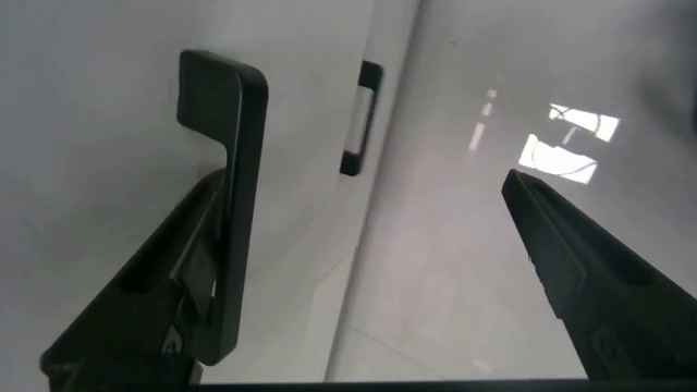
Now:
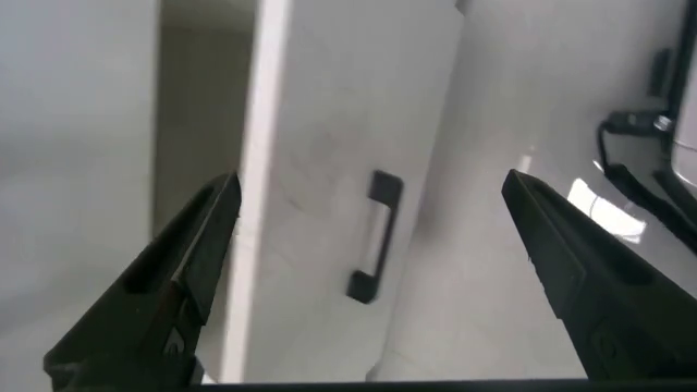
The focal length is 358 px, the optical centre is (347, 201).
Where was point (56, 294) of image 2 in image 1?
out of view
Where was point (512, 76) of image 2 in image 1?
out of view
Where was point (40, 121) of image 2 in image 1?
out of view
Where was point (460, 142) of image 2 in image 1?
[436, 52]
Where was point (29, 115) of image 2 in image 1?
out of view
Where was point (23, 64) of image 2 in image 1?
out of view
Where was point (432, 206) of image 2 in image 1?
[399, 144]
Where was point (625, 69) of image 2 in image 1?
out of view
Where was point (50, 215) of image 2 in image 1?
out of view
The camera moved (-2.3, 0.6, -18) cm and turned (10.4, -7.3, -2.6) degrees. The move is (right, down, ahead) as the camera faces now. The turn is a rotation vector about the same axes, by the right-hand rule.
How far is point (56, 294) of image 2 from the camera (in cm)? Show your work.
Same point in image 1: out of view, so can't triangulate
Depth by eye ≈ 18.5 cm
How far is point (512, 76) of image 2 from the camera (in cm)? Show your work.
Same point in image 1: out of view, so can't triangulate
Depth by eye ≈ 59.3 cm
